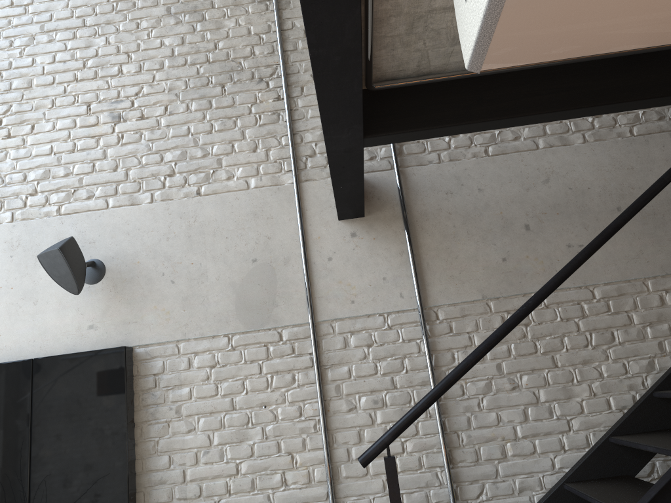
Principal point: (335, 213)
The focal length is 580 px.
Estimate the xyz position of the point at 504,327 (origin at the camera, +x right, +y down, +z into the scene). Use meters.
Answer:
(0.60, 0.41, 2.08)

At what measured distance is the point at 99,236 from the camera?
3235 mm

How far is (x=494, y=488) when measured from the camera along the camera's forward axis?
2767 millimetres

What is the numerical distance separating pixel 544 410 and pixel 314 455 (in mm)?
1155

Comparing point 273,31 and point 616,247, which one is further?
point 273,31

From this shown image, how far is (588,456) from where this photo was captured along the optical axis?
8.48 ft

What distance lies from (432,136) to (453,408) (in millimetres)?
1426

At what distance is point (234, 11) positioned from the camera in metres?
3.62

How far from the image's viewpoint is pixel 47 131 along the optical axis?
136 inches

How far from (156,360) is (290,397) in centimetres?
73

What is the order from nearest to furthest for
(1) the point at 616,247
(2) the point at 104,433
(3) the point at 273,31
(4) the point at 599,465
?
(4) the point at 599,465 < (2) the point at 104,433 < (1) the point at 616,247 < (3) the point at 273,31

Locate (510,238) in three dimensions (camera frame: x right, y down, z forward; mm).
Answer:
(936, 130, 3109)

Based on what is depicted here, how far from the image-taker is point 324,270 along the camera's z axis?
10.2ft

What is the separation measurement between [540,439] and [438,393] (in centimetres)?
113

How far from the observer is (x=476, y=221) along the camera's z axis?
10.3ft

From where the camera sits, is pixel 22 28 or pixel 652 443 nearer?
pixel 652 443

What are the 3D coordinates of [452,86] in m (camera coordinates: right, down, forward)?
(0.45, -0.49, 2.24)

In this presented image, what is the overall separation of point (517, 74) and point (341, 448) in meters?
1.92

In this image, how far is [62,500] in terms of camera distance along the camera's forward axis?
2769 mm

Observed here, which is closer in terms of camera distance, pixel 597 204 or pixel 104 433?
pixel 104 433

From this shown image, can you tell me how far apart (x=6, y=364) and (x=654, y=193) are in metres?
3.11

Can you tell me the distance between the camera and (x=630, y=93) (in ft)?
7.20

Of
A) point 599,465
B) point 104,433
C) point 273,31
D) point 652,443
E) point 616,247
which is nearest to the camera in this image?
point 652,443
